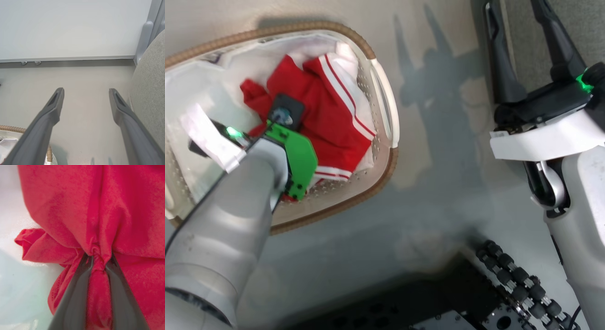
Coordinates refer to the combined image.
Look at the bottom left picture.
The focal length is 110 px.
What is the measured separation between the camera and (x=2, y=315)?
0.135 m

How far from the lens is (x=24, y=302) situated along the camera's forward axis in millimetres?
139

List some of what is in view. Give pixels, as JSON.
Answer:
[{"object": "red clothing", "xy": [132, 222]}]

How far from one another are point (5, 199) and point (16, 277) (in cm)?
8.4

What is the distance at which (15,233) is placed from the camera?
4.85 inches

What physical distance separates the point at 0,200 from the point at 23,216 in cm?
2.5

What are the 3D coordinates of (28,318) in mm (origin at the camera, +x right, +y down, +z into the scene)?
(-62, 82, 136)

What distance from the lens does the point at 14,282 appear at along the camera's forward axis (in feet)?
0.447

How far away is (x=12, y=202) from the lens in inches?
4.04

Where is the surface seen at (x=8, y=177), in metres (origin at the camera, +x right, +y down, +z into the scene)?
(-0.056, -0.053, 0.087)

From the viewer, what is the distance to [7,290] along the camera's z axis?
0.444 ft

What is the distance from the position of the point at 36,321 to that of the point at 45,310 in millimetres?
16

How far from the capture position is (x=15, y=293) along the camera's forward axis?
13.7 cm

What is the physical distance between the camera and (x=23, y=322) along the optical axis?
13.6 cm
